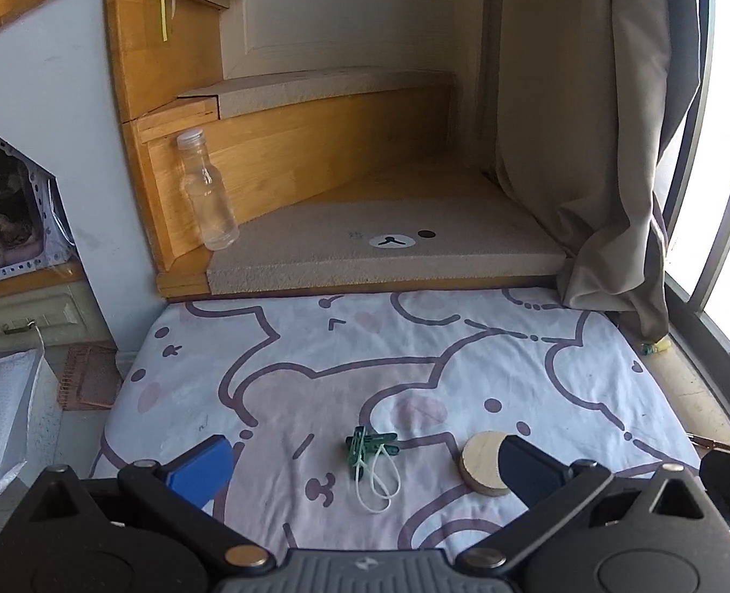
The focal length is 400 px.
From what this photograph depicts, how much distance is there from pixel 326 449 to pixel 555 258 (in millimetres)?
447

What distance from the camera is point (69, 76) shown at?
0.357m

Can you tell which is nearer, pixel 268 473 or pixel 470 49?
pixel 268 473

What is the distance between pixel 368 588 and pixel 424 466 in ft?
1.074

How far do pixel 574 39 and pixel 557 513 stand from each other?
2.237 feet

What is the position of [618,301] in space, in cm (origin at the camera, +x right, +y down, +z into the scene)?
(41.1, -0.4, 56.4)

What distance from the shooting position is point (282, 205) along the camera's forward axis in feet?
2.288

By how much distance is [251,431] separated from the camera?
38.3 cm

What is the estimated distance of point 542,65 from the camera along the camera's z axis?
57.0 cm

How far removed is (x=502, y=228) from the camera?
63.8cm

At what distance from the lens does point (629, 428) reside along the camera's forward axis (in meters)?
0.382

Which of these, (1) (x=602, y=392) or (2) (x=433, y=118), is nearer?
(1) (x=602, y=392)

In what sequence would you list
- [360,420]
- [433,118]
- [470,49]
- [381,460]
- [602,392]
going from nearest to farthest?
[381,460] < [360,420] < [602,392] < [470,49] < [433,118]

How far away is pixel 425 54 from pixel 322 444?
0.942m

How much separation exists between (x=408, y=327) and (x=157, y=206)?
15.17 inches

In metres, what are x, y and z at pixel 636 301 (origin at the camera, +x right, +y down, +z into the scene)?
(0.443, -0.006, 0.552)

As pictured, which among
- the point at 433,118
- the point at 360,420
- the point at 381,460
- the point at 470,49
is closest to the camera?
the point at 381,460

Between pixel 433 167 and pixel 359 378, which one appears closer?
pixel 359 378

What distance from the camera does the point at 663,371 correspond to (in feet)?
1.741

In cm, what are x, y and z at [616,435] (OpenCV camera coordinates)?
(28.5, 14.8, 37.1)

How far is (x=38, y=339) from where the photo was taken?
52.3 centimetres

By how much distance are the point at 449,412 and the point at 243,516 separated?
0.231 m

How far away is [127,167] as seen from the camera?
17.66 inches
